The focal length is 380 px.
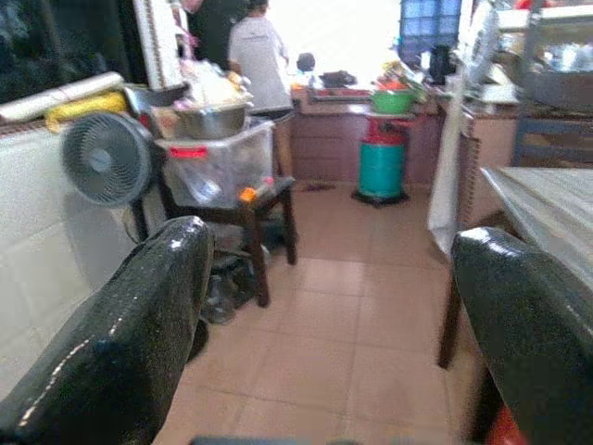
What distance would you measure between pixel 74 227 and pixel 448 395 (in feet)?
3.816

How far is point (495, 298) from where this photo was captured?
8.2cm

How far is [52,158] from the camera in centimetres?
101.1

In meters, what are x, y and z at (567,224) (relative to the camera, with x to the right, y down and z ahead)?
(0.311, 0.008, 0.429)

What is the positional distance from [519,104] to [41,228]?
1.409 metres

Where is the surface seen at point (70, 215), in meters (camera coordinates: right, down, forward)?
(-0.651, -0.008, 1.071)

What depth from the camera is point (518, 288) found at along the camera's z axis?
73 millimetres

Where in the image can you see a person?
(255,56)

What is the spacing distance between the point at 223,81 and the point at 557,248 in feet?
3.531

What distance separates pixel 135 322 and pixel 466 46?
1.598 m

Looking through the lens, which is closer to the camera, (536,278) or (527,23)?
(536,278)

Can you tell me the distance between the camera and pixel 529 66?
1.093 metres

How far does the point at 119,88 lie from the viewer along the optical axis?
123.2cm

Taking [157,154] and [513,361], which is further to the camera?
[157,154]

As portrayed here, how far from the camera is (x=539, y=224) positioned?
0.444m

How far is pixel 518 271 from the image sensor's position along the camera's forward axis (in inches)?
2.90

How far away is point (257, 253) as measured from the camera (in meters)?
1.325

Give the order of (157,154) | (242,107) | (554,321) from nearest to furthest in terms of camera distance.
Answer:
(554,321)
(157,154)
(242,107)
